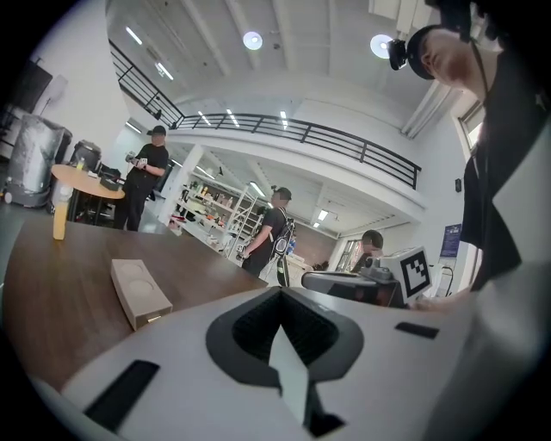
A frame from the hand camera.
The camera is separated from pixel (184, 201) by 287.0 cm.
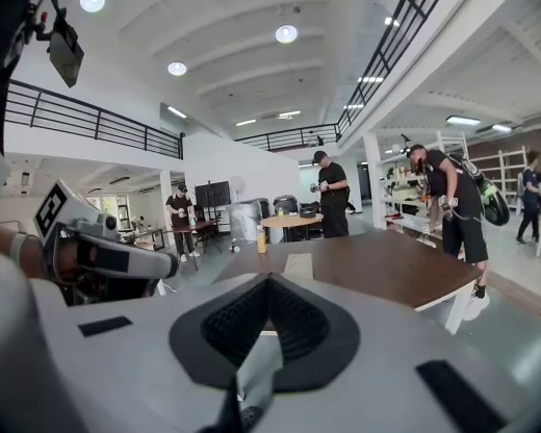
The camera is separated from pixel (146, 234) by 367.8 cm.
